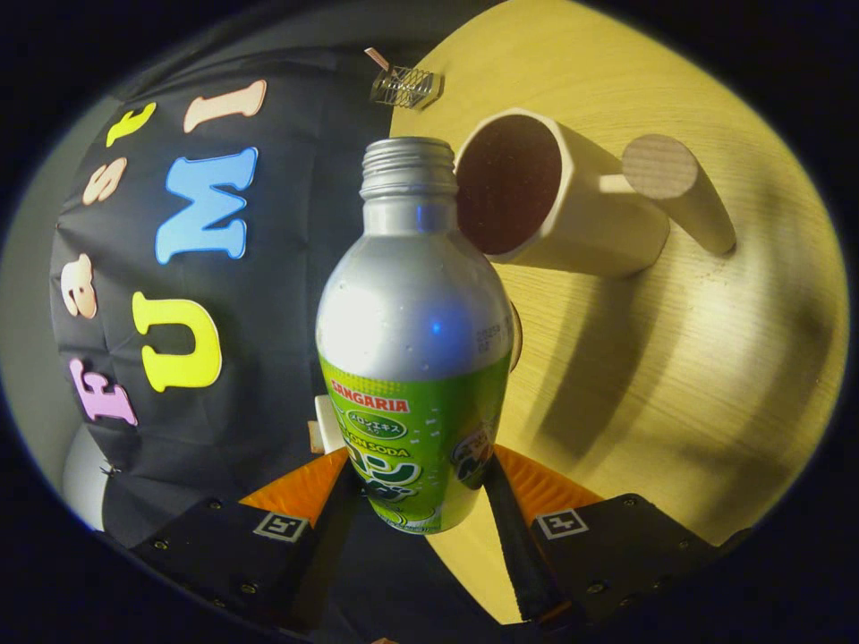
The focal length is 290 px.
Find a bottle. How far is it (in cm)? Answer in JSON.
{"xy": [416, 320], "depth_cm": 7.1}
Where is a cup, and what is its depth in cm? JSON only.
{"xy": [555, 213], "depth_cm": 8.5}
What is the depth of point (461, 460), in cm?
9.7
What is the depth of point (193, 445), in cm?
62.6
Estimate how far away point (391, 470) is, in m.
0.095
